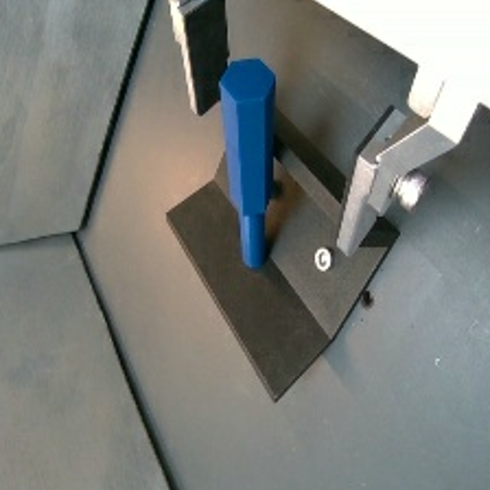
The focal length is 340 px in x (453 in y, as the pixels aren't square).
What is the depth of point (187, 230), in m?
0.228
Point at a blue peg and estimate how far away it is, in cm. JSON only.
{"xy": [248, 86], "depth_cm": 13.4}
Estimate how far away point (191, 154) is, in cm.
27.8
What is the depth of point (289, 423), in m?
0.215
